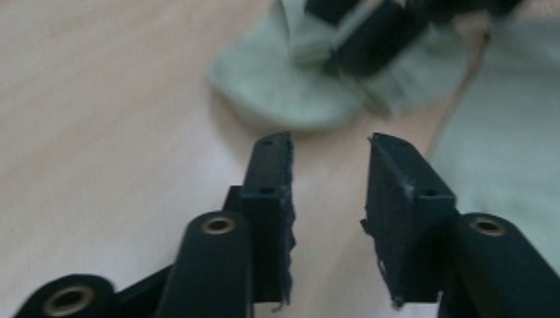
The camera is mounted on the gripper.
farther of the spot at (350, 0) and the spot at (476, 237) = the spot at (350, 0)
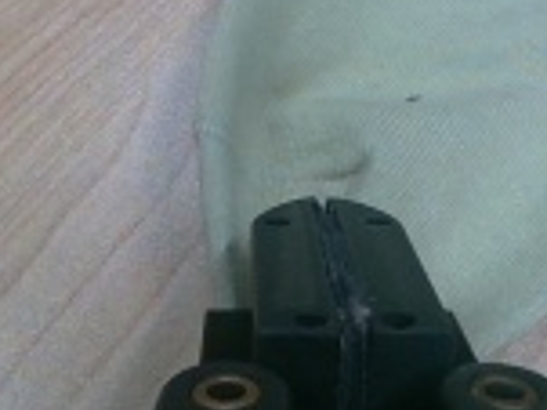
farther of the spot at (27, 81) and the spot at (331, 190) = the spot at (27, 81)
